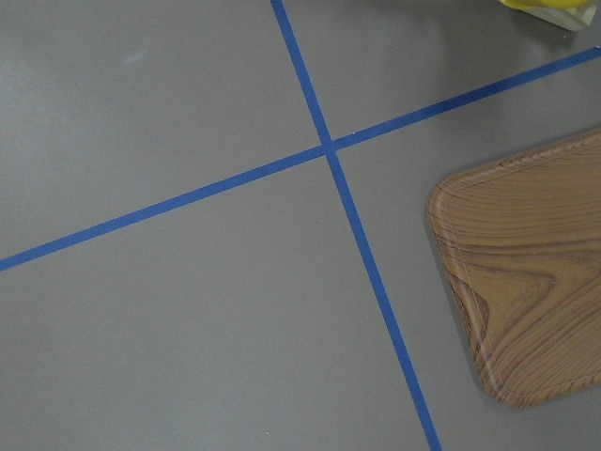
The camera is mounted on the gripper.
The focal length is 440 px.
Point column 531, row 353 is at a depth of thirty-eight centimetres.
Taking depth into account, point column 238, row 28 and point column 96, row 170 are nineteen centimetres apart.
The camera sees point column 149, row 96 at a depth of forty-one centimetres.
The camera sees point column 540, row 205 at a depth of thirty-eight centimetres.
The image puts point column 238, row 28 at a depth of forty-one centimetres.
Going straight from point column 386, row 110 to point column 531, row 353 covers twenty-five centimetres.
